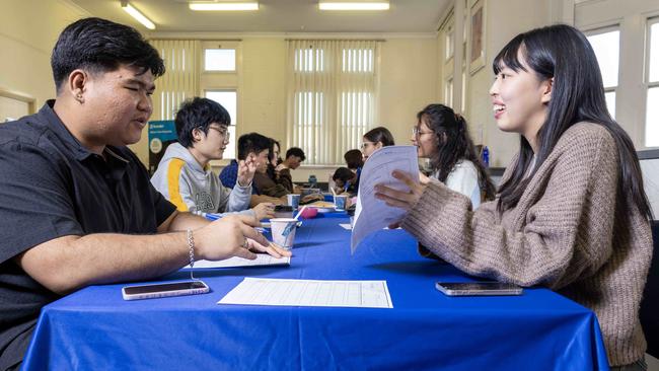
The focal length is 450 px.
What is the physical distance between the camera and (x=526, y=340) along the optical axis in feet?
2.40

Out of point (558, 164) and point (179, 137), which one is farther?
point (179, 137)

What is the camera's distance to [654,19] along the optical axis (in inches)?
137

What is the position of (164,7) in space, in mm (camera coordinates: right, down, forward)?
(-2504, -2704, 6910)

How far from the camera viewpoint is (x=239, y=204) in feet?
9.23

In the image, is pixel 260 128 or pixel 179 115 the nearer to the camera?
pixel 179 115

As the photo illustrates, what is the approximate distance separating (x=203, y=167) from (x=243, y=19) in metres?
5.52

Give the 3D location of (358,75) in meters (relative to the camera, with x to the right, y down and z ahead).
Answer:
(0.52, -1.98, 8.20)

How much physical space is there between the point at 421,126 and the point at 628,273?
2.11 metres

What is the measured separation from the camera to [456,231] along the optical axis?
934 millimetres

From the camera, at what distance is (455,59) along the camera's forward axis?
6.26 meters

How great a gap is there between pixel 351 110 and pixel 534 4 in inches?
160

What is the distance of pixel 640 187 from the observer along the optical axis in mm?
960

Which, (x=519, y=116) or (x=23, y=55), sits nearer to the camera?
(x=519, y=116)

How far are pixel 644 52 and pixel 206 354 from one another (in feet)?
13.4

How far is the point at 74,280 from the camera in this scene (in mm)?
856

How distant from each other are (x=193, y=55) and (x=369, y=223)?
807 cm

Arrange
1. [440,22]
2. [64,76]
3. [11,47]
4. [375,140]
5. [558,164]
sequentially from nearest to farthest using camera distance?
[558,164], [64,76], [375,140], [11,47], [440,22]

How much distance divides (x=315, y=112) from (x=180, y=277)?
7408 mm

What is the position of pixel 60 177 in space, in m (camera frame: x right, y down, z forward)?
(-0.59, -0.02, 1.00)

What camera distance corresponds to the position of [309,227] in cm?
188

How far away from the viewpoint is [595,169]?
893 millimetres

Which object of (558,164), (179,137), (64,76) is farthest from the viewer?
(179,137)
